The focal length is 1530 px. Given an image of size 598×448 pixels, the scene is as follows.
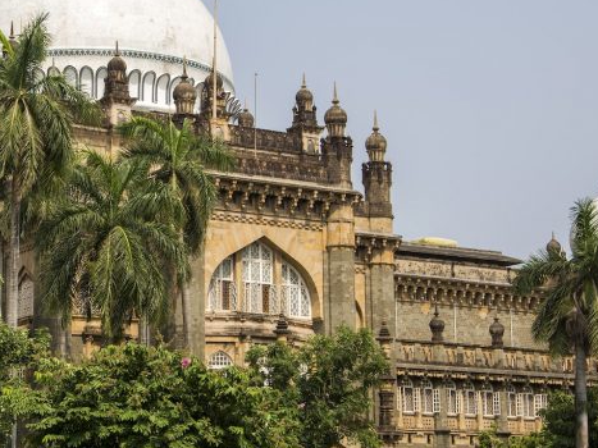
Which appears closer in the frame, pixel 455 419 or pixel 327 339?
pixel 327 339

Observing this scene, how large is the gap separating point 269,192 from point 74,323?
27.7 ft

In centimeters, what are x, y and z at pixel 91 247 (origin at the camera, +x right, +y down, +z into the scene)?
(-565, 65, 4138)

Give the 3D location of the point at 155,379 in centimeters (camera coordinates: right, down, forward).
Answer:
(-307, 334, 3263)

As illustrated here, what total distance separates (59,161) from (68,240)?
2598 mm

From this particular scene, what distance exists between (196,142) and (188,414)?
13568 mm

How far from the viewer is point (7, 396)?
121ft

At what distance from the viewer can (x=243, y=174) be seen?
175 feet

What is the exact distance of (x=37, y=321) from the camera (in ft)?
163

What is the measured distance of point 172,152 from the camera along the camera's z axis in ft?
140

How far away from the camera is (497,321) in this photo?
70.3 m

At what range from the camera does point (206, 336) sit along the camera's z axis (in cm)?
5190

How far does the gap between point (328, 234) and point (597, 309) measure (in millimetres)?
11855

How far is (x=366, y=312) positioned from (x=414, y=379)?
420 cm

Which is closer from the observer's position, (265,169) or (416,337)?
(265,169)

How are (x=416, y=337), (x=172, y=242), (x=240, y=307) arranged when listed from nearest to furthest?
(x=172, y=242) < (x=240, y=307) < (x=416, y=337)

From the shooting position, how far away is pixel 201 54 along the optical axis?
61.7 meters

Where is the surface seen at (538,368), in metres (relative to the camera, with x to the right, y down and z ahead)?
(10.14, 6.12, 65.92)

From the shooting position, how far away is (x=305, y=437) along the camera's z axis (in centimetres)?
4592

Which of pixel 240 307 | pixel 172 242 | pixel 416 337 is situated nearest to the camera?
pixel 172 242

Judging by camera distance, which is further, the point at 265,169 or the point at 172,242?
the point at 265,169

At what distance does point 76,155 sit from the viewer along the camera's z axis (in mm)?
40285

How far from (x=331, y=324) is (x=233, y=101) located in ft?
42.4
